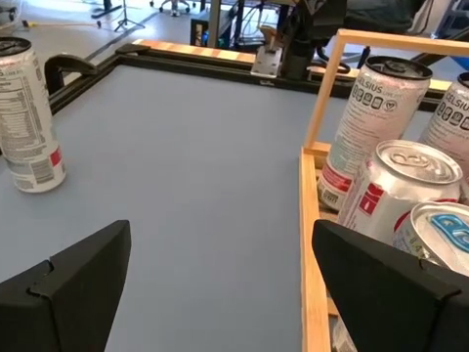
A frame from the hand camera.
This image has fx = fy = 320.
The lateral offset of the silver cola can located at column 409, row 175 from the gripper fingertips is 0.136 metres to the right.
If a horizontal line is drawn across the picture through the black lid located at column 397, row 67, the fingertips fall below it.
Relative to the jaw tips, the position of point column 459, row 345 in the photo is lower.
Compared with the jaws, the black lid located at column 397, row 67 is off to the right.
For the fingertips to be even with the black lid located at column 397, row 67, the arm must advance 0.209 metres.
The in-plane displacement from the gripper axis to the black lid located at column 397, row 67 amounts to 0.177 metres to the right and 0.053 metres up.
